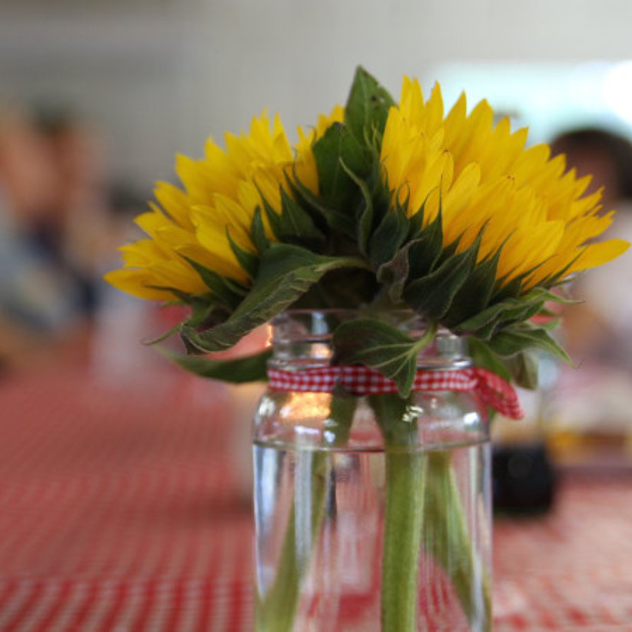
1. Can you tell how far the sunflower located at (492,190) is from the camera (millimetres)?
596
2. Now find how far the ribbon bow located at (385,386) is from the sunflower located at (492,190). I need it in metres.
0.08
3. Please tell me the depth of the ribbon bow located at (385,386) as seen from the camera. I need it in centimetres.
62
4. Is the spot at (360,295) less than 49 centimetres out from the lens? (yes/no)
No
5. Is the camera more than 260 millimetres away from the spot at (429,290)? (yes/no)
Yes
